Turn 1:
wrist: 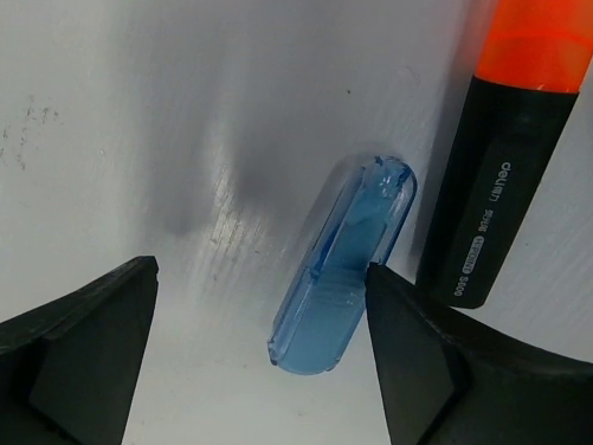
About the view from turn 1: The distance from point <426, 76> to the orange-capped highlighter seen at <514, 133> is 1.1 in.
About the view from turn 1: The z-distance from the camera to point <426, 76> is 5.2 in.
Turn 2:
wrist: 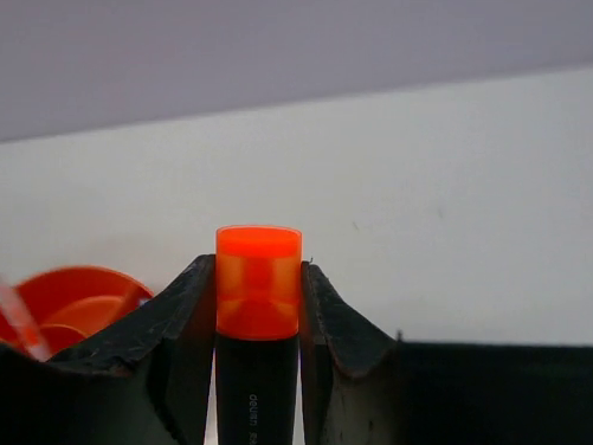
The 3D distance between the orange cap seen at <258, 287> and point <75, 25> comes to 12.4 in.
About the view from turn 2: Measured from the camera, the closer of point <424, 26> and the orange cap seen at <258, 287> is the orange cap seen at <258, 287>.
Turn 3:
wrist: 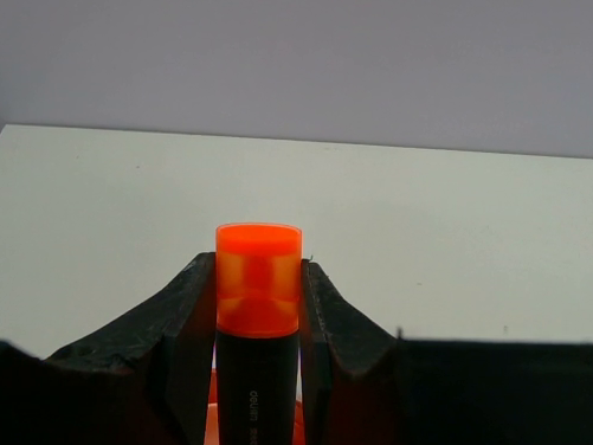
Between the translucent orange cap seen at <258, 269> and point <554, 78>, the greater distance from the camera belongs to point <554, 78>.
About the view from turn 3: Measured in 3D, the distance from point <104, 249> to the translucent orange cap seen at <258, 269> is 9.2 in.
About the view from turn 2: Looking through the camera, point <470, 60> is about 19.3 in away.
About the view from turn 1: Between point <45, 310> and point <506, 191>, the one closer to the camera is point <45, 310>.
